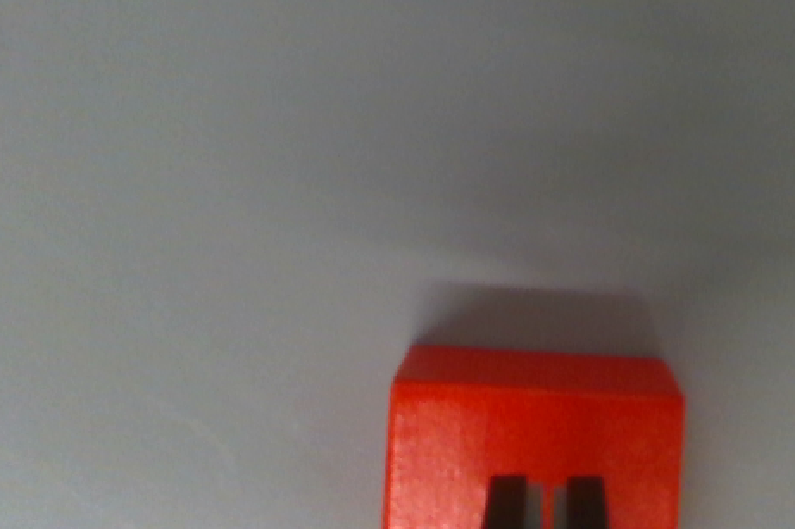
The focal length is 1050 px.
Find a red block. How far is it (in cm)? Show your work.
Pixel: (476, 414)
Edges: (388, 450), (680, 463)
Size in the image = sqrt((680 - 388)^2 + (463 - 450)^2) = 292 px
True size: about 4.4 cm
Distance from the camera = focal length * true size / size in the image = 1050 * 4.4 / 292 = 15.8 cm
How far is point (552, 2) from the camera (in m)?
0.172
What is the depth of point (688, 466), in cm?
18.0
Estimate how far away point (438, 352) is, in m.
0.174
